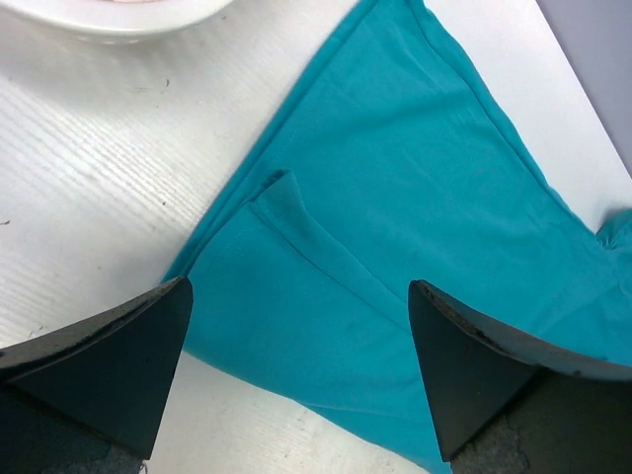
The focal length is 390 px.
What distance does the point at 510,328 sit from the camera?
0.096m

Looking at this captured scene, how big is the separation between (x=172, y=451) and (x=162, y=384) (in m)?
0.146

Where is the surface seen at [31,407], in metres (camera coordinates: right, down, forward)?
(-0.048, 0.028, 0.066)

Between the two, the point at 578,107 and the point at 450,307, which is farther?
the point at 578,107

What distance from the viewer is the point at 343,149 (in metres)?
0.277

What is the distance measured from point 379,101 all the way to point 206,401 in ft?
0.789

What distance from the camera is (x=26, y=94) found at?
0.192 m

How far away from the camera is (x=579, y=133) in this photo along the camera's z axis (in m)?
0.414

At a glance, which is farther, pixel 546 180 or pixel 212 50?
pixel 546 180

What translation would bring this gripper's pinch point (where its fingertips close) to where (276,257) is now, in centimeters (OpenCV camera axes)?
(-2.0, -0.7, 10.9)

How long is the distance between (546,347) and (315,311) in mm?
199

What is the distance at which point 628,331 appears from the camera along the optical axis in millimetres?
485

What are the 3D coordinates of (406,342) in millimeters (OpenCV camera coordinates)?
(75, 82, 316)

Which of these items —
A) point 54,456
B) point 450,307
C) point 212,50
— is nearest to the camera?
point 54,456

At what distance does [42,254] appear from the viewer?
19.9 cm

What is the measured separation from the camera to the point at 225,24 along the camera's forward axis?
235 mm

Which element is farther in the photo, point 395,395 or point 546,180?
point 546,180

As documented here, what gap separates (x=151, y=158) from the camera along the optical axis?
0.220m

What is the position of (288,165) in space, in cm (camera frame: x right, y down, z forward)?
(-1.7, -5.1, 25.9)

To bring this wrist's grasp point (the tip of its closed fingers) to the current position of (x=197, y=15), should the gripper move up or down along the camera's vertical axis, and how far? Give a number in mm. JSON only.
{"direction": "up", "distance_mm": 102}

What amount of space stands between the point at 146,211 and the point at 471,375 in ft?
0.630

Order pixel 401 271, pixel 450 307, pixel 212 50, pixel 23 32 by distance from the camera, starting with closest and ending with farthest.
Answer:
pixel 450 307
pixel 23 32
pixel 212 50
pixel 401 271

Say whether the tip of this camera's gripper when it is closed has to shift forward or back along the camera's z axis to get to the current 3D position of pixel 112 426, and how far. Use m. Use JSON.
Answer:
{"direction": "back", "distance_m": 0.058}

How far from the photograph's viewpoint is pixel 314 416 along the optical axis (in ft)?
0.924

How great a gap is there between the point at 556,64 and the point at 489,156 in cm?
14.0

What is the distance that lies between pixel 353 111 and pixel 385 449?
0.268m

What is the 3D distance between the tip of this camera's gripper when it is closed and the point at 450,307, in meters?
0.059
